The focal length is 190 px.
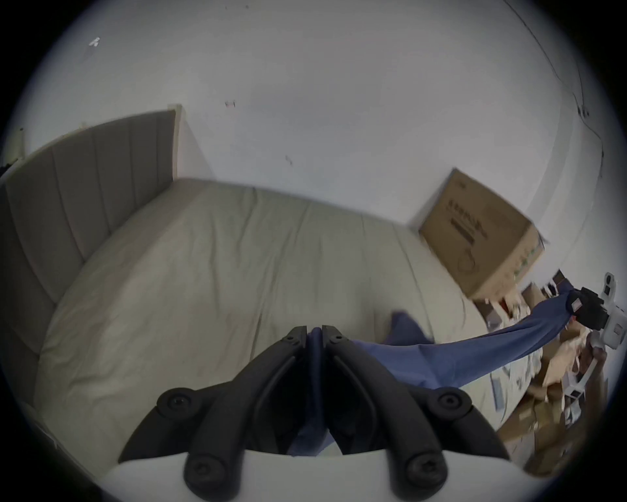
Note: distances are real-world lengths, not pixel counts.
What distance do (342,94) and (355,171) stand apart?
37.9 centimetres

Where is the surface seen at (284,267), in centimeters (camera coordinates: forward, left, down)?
(49.0, 7.8, 4.2)

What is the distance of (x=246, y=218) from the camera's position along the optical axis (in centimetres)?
61.3

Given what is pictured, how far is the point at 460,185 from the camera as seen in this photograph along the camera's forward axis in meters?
0.809

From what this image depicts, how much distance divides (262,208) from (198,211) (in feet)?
0.817

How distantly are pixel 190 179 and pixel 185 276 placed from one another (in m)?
0.648

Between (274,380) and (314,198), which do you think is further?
(314,198)

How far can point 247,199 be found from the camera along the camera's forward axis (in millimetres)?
726

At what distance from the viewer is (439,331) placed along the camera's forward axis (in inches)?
18.06

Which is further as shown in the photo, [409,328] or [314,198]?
[314,198]

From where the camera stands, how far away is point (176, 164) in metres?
0.704

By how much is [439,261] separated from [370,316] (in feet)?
2.243

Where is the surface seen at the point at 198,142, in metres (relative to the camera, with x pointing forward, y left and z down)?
(0.673, 0.544, -0.518)

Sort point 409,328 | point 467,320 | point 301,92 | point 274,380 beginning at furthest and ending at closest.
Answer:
point 301,92
point 467,320
point 409,328
point 274,380

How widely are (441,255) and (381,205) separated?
1.520 feet

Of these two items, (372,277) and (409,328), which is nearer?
(409,328)

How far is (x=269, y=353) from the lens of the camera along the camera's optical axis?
0.261 feet

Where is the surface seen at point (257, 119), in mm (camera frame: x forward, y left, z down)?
(657, 246, -578)

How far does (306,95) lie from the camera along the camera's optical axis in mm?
608

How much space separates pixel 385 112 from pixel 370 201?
0.485 m

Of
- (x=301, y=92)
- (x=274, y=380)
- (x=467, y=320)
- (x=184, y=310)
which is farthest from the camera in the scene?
(x=301, y=92)

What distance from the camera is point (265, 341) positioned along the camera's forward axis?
12.63 inches

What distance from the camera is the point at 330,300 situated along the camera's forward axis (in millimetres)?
448
